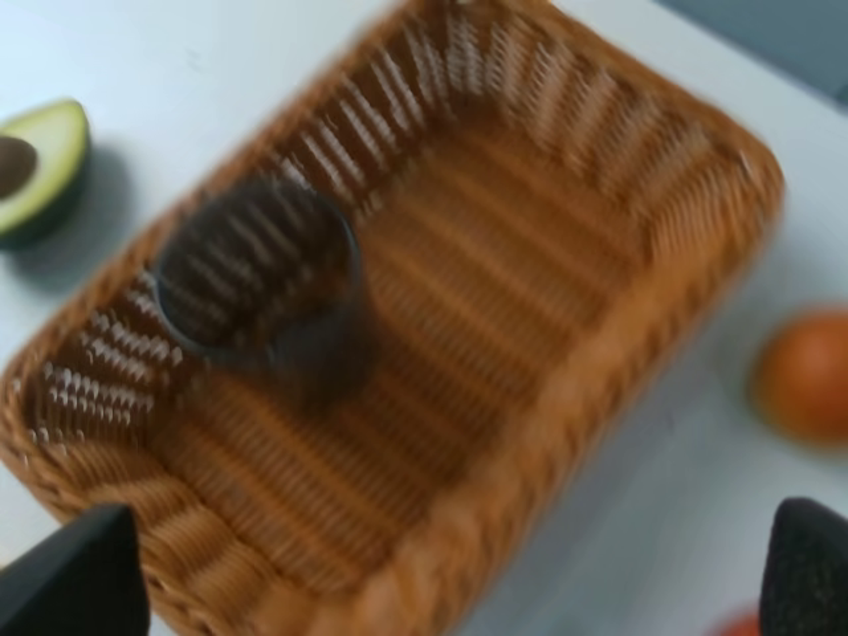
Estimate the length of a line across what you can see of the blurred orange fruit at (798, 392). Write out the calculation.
Actual size ≈ 5.0 cm
Edge pixels: (798, 317), (798, 437)
Apparent size = 437 - 317 = 120 px
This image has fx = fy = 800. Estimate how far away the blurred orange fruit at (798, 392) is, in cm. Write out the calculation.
Depth = focal length · actual size / apparent size = 800 · 5.0 / 120 = 33.3 cm
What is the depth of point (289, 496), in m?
0.35
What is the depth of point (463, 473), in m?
0.35
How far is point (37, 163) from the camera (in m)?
0.38
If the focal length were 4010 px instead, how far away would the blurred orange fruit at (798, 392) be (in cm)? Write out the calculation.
Depth = focal length · actual size / apparent size = 4010 · 5.0 / 120 = 167.1 cm
